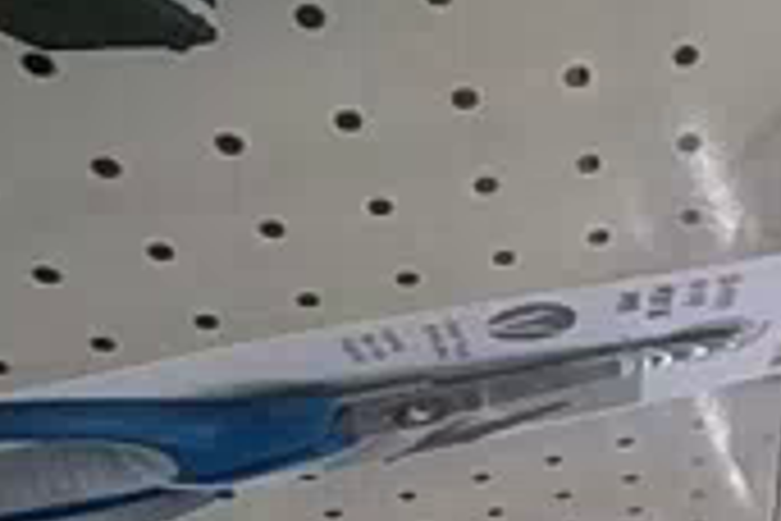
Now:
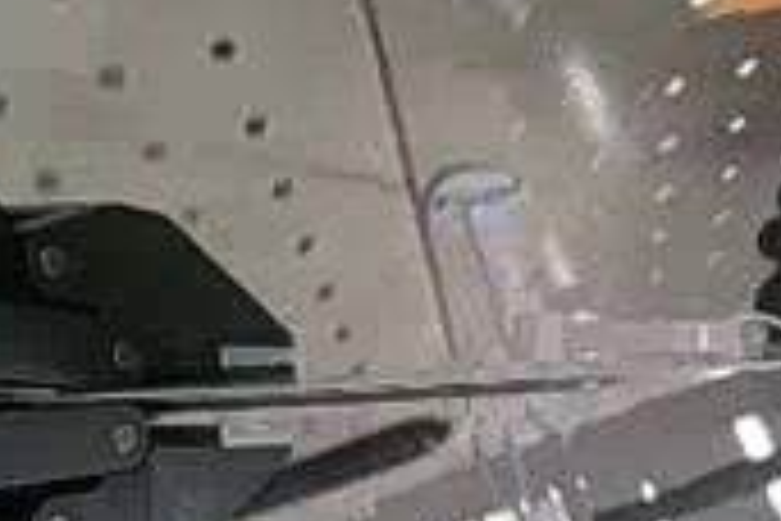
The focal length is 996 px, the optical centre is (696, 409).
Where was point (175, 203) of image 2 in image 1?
[615, 388]
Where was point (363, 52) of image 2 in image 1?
out of view
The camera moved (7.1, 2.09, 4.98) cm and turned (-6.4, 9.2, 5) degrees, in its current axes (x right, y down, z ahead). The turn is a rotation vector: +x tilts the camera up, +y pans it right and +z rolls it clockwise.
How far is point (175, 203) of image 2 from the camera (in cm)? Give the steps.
Match in image 1: (615, 388)
Lens distortion: small
With the camera's turn undone = (615, 388) rotated by (6.4, -9.2, -5) degrees = (443, 288)
Shift in x = 443 - 175 = 268 px
Pixels from centre = 443 - 696 = -253 px
Depth = (focal length * move right - pixels from centre * move ahead) / shift = (996 * 7.1 - (-253) * 4.98) / 268 = (7071.6 - (-1259.94)) / 268 = 8331.54 / 268 = 31.1 cm
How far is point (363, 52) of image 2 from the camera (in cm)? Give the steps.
Match in image 1: out of view, so can't triangulate
Depth by eye: about 28.9 cm
